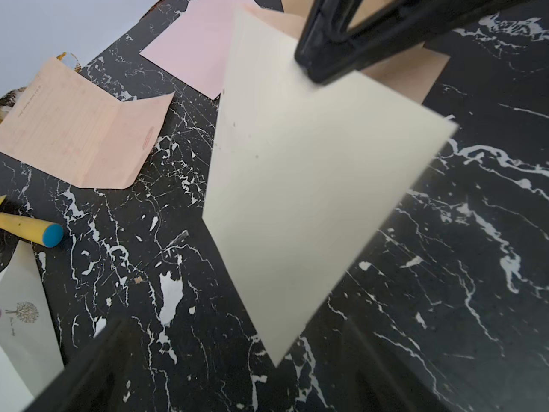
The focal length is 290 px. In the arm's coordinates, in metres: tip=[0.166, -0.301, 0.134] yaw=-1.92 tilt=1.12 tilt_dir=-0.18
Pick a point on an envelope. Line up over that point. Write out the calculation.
Envelope: at (4, 343)
Where the gripper would land: (297, 363)
Offset right in the image: about -0.232 m
Offset up in the image: about 0.015 m
Image right, in the arm's axes = (cos(yaw), sin(yaw)) = (cos(-1.92), sin(-1.92)) = (-0.342, -0.940)
Image up, in the arm's axes = (-sin(yaw), cos(yaw)) = (0.940, -0.342)
Move = offset right * image right + offset up * image up = -0.232 * (-0.342, -0.940) + 0.015 * (0.940, -0.342) = (0.093, 0.213) m
Target = tip + move = (0.166, -0.301) + (0.093, 0.213) = (0.259, -0.088) m
Length of the move = sqrt(0.093^2 + 0.213^2) = 0.232 m
Already lined up (within 0.02 m)? 0.232 >= 0.02, so no
